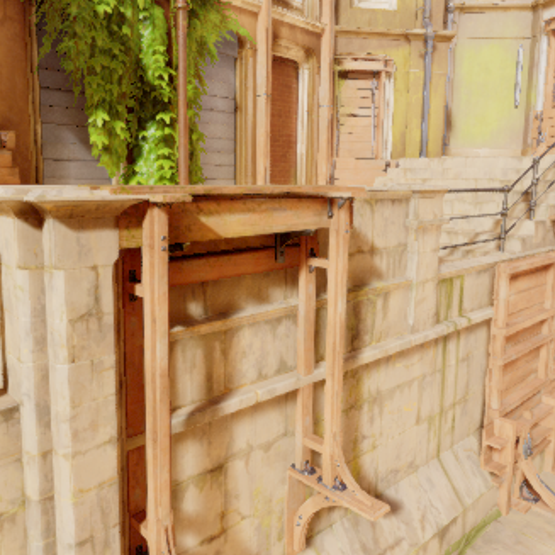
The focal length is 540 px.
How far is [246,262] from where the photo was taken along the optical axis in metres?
4.45

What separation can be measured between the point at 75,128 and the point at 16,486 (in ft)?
22.0

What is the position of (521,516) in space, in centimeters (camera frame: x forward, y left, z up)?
(782, -343, -334)

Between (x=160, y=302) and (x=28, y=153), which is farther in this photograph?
(x=28, y=153)

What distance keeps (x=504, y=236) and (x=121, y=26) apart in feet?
22.4

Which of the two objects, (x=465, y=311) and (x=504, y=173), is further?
(x=504, y=173)

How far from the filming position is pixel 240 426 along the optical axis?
471 centimetres

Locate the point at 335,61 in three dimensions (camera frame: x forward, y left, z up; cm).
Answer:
(1277, -137, 519)

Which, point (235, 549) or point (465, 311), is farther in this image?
point (465, 311)

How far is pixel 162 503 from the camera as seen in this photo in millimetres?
3627

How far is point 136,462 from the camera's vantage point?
3.88 meters

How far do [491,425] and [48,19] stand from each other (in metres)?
8.61

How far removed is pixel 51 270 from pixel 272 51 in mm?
10126

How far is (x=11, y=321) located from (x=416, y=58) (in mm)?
12315

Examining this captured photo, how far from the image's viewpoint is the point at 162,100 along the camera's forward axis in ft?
30.0

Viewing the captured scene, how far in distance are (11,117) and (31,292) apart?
5.68m

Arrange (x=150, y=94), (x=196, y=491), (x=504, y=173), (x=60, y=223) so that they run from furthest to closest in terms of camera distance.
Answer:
(x=504, y=173) → (x=150, y=94) → (x=196, y=491) → (x=60, y=223)

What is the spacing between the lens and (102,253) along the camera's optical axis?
3196mm

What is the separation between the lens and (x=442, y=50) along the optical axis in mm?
13057

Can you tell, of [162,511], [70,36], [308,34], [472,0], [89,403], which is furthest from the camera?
[472,0]

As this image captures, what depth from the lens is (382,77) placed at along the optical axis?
13058mm

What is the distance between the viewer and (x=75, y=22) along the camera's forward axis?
788 cm

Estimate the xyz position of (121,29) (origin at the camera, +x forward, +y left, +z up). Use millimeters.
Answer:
(8485, 2500, 3979)
